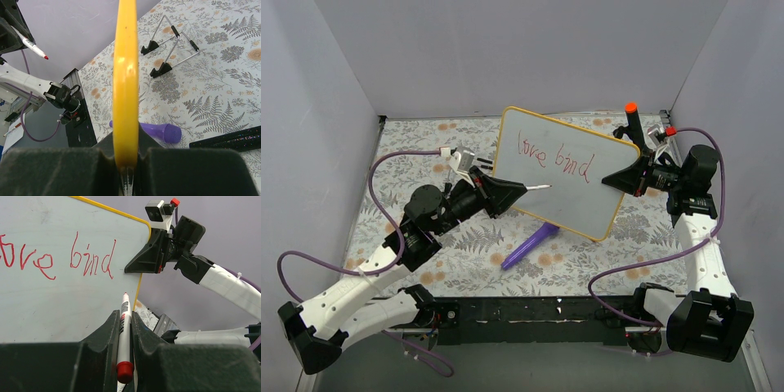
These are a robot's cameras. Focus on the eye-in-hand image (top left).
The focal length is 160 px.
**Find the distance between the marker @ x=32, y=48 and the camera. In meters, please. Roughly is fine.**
I'd estimate 0.23 m.

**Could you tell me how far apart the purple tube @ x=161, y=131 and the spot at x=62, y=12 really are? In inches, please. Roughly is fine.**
roughly 28 in

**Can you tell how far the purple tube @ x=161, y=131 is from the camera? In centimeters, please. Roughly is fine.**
Close to 39 cm.

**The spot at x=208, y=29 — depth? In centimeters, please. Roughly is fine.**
Somewhere near 55 cm.

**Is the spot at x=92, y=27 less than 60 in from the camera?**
Yes

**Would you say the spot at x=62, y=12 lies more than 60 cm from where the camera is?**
Yes

